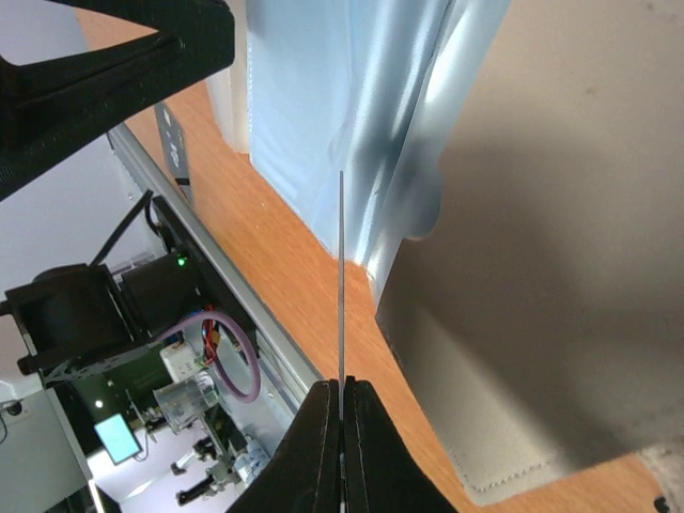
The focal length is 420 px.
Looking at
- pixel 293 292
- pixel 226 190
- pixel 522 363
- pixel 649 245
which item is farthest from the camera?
pixel 226 190

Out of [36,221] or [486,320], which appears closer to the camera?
[486,320]

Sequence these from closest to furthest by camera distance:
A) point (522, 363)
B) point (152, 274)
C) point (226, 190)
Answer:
point (522, 363)
point (226, 190)
point (152, 274)

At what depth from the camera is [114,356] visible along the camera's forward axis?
33.4cm

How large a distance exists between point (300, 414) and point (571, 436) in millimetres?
47

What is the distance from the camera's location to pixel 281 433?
432 millimetres

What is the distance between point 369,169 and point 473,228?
3.7 centimetres

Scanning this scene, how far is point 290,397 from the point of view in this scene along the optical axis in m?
0.340

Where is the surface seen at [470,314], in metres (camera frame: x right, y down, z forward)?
(0.028, 0.013, 0.089)

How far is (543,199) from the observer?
67 millimetres

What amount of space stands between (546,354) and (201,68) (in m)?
0.108

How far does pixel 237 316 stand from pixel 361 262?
22.8 centimetres

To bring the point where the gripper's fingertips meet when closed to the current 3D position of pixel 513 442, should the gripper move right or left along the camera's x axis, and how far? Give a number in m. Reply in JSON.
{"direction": "right", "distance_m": 0.035}

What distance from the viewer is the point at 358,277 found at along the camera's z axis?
162 millimetres

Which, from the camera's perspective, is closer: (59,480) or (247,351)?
(247,351)

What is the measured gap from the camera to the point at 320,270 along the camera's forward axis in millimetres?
189

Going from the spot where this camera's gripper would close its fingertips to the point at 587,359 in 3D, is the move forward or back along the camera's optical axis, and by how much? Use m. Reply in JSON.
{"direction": "back", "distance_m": 0.029}

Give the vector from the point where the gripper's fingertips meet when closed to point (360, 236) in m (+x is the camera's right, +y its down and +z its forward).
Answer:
(0.006, -0.039, 0.032)

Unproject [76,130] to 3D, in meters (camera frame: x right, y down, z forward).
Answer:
(-0.066, -0.031, 0.104)

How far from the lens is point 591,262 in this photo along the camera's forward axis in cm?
6.2

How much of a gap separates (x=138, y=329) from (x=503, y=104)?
357 mm

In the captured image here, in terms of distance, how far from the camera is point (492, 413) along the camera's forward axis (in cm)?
8.9

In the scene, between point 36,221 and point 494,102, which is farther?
point 36,221

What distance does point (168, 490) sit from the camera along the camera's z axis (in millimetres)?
3383

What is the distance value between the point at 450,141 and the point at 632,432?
5.7 cm

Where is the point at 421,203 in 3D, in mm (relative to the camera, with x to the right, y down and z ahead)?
(19, -11, 95)

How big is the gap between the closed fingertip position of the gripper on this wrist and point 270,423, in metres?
0.382
